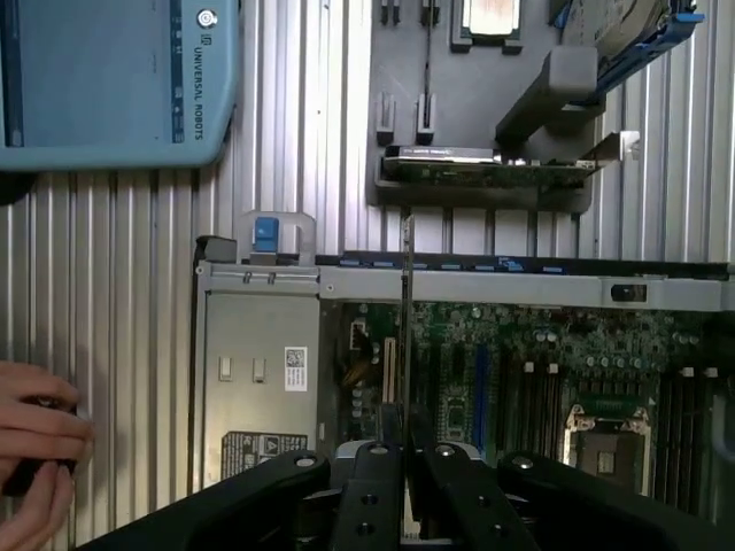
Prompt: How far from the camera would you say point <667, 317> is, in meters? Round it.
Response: 0.40 meters

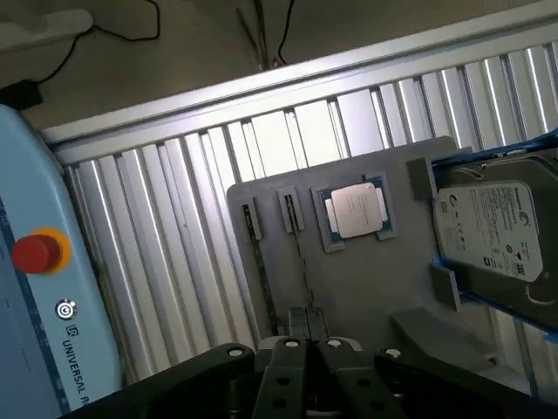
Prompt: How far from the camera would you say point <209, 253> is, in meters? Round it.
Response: 0.31 meters

